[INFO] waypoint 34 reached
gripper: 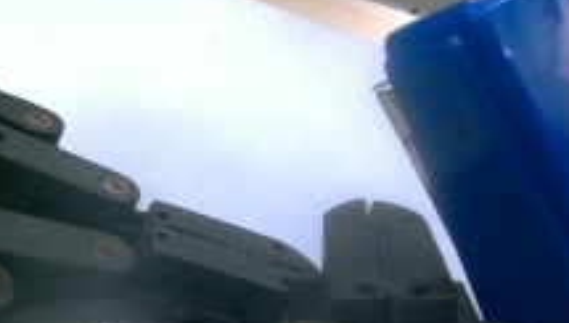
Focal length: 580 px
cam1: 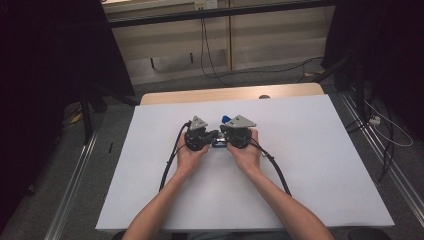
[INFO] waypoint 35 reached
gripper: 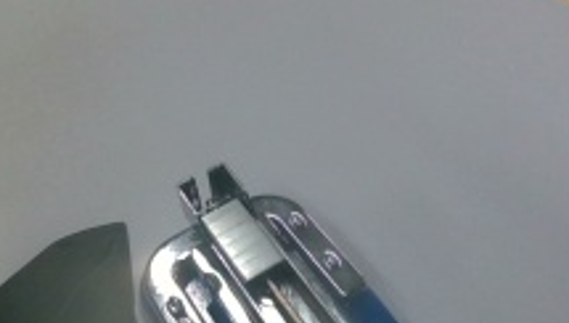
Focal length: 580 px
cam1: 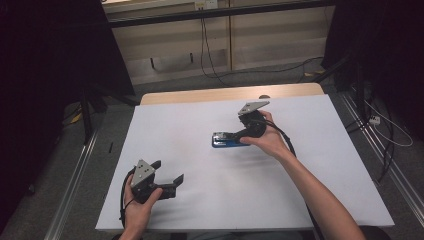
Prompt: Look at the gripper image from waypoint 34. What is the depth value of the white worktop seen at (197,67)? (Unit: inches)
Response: 11.6 in

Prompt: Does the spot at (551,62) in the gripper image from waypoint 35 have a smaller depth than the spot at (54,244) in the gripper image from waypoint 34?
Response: No

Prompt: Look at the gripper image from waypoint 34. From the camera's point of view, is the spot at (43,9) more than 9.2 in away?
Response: Yes

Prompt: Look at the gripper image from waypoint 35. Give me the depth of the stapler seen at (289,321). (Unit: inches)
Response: 5.3 in

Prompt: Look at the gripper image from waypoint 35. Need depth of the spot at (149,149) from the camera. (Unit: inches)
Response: 8.7 in

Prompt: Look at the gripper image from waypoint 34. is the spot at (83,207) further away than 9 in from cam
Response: No

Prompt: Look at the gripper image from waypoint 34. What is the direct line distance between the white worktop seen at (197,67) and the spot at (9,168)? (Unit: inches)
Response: 7.5 in

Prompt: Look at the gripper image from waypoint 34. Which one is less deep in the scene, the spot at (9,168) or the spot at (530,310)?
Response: The spot at (530,310)

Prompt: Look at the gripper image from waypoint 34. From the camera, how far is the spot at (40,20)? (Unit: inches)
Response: 13.3 in

